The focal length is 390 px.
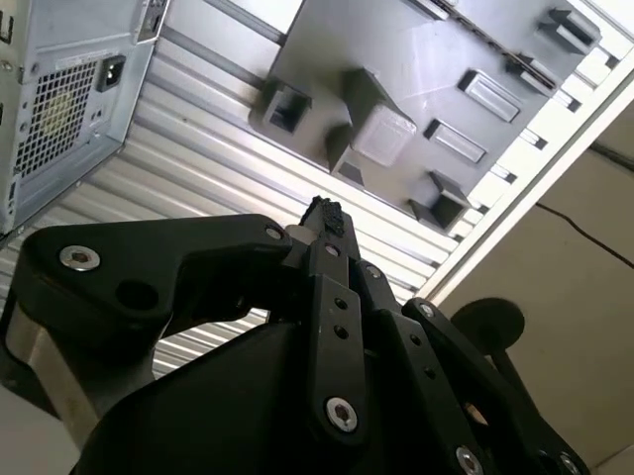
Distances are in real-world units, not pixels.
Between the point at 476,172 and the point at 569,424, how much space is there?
2249 millimetres

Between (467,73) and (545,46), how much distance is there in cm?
6.2

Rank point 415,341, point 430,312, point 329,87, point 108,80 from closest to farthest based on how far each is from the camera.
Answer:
point 415,341, point 430,312, point 108,80, point 329,87

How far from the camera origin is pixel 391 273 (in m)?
0.441

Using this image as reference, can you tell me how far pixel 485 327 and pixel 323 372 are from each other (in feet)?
5.496

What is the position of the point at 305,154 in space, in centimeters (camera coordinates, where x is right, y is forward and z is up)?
(-0.9, 35.8, 7.5)

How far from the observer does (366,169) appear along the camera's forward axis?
0.366 meters

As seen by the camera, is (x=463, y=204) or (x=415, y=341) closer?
(x=415, y=341)

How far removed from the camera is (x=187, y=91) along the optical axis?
0.332 m

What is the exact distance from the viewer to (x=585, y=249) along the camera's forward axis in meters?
1.407

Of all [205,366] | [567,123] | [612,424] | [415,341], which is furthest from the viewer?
[612,424]

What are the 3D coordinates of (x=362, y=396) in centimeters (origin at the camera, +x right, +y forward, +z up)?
(0.8, 6.8, -2.8)

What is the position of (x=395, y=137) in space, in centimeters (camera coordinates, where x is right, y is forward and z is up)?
(4.3, 20.9, 5.3)

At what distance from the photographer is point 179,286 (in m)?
0.085

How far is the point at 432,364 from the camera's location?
0.085m

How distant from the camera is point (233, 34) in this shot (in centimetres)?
30.9

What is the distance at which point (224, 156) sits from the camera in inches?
14.31

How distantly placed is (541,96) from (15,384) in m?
0.386

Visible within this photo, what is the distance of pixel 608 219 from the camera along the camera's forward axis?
133.7 centimetres

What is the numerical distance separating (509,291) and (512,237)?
255 mm

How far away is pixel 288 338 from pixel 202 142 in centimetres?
30.8

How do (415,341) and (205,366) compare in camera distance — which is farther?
(415,341)

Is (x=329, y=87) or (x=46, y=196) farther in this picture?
(x=329, y=87)
